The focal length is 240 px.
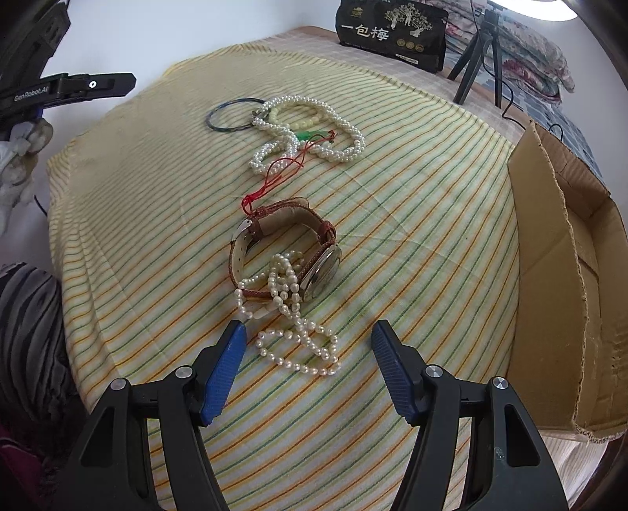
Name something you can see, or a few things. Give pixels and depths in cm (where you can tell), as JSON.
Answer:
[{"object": "open cardboard box", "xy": [557, 275]}, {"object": "green pendant", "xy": [308, 136], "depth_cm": 18.4}, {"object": "red cord", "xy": [275, 177]}, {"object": "brown leather watch", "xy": [283, 248]}, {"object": "thin pearl strand", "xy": [298, 342]}]

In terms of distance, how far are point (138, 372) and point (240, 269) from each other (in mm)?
92

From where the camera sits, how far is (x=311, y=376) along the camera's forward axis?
109 millimetres

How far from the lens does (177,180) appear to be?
173mm

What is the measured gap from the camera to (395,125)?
19.7 cm

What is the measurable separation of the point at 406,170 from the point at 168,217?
18.3 centimetres

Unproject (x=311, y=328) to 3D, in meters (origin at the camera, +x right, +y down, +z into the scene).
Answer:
(0.001, 0.033, 0.116)

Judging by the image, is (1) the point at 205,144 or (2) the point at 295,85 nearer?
(1) the point at 205,144

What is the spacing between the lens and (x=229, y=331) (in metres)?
0.100

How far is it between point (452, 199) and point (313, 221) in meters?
0.109

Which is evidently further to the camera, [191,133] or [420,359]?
[191,133]

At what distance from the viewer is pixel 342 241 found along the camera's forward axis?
14.1 centimetres

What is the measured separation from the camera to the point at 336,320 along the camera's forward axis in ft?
0.398

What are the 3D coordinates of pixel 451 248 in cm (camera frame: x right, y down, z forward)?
(9.2, -0.8, 13.6)

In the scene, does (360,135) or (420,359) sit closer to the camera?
(420,359)

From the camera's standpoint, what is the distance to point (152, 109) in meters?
0.248

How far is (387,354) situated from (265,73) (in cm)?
36.8

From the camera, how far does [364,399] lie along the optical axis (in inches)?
4.02
